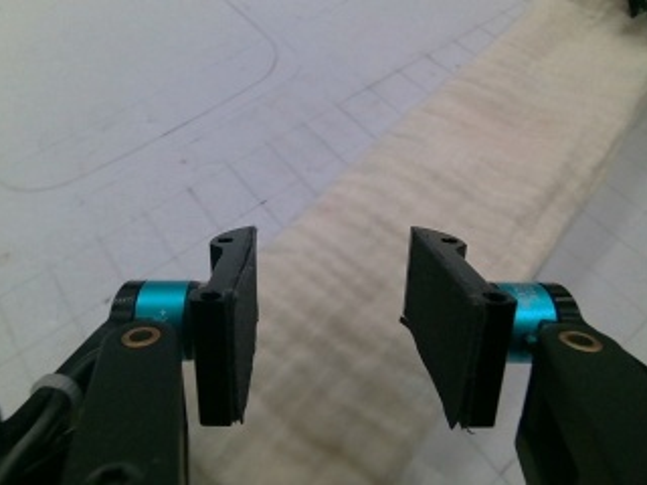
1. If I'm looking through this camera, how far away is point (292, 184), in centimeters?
From where the picture was taken, point (292, 184) is about 17.8 centimeters away.
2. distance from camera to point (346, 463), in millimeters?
The distance between the lens and point (346, 463) is 128 millimeters.
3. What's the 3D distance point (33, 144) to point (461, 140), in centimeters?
Point (33, 144) and point (461, 140) are 18.7 centimeters apart.
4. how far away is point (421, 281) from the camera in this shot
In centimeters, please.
From where the picture was taken, point (421, 281) is about 9.9 centimeters away.
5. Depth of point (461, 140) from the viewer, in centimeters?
From the viewpoint of this photo, point (461, 140) is 19.6 centimeters away.
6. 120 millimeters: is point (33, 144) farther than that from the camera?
yes
